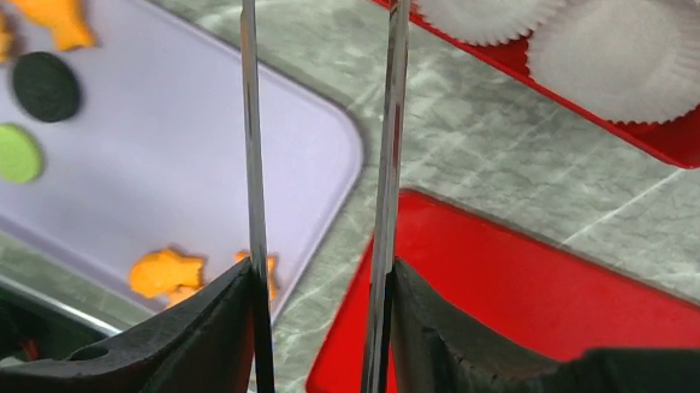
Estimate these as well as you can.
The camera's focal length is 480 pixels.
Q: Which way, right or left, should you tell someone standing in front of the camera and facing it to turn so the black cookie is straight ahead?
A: right
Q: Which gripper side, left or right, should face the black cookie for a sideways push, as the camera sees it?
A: left
